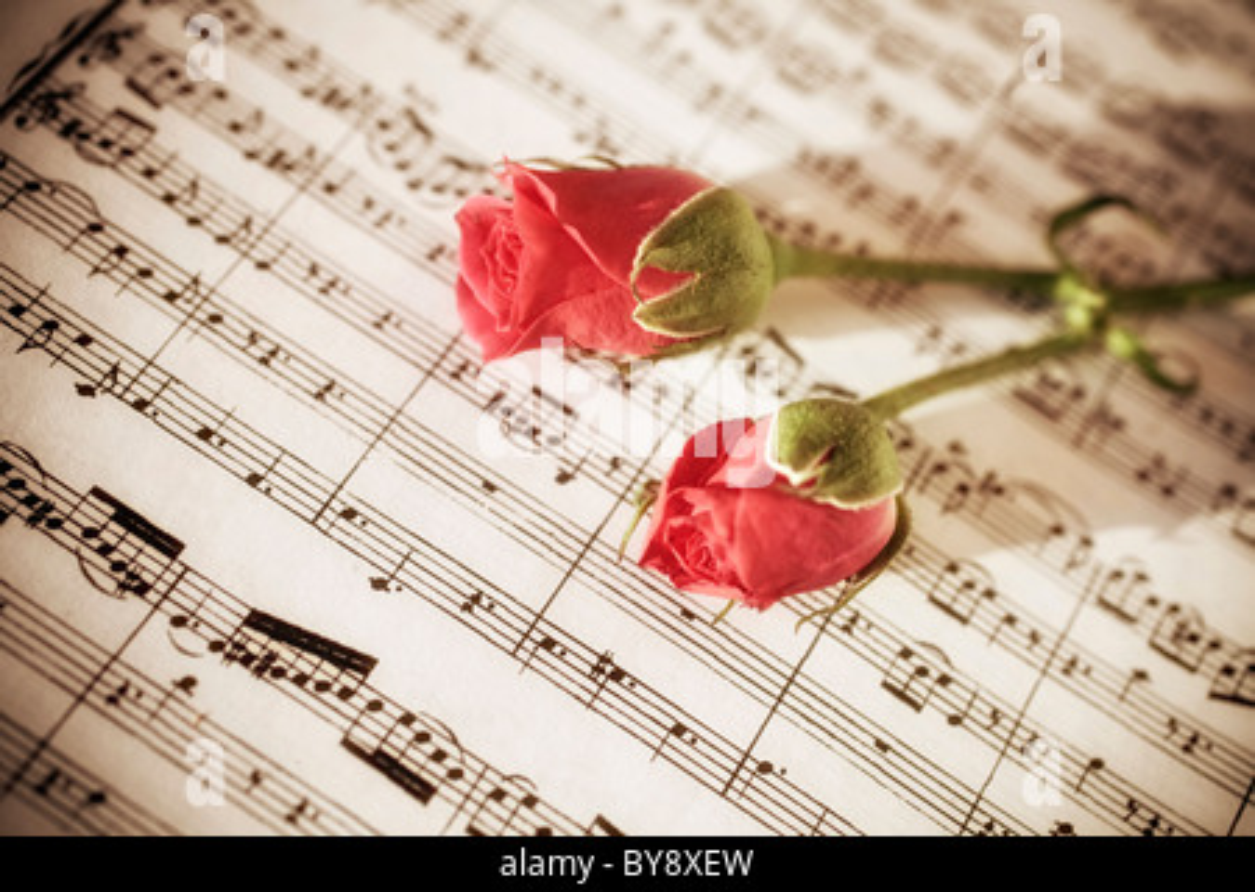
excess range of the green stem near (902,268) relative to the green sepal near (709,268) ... 22 mm
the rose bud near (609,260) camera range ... 95 mm
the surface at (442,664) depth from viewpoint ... 108 mm
